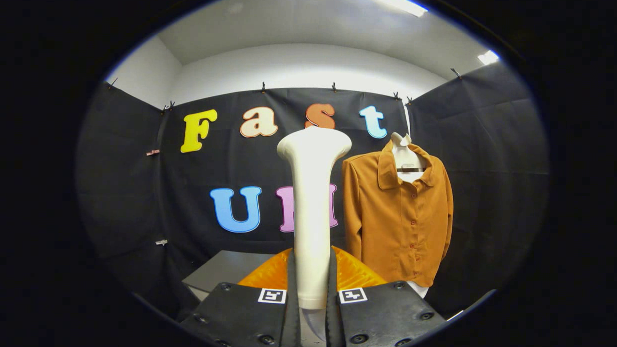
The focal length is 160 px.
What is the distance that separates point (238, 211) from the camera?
0.881 metres

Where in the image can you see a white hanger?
(405, 157)

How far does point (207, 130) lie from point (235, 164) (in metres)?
0.341

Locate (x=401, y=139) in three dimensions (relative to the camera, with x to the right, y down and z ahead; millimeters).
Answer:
(314, -136, 479)

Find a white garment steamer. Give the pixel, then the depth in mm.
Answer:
[310,203], 129 mm

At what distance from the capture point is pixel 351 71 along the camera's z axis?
115.2 centimetres

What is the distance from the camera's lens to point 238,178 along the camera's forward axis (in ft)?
2.957

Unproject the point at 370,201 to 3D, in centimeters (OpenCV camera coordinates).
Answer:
(17.8, 9.0, 43.6)

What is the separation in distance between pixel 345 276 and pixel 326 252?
0.031 metres

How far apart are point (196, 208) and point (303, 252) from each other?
1.017 meters

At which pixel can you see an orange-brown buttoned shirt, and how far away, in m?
(399, 218), 0.422 m

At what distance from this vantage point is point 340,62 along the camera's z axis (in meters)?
1.152

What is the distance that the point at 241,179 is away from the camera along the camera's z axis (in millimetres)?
904

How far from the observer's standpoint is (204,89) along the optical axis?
0.942 m

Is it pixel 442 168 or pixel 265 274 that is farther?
pixel 442 168

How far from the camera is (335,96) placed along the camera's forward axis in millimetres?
1073

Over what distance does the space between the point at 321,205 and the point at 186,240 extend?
3.817 ft

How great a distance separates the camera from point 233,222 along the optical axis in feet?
2.847

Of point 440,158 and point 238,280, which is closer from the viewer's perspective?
point 238,280

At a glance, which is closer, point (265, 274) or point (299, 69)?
point (265, 274)
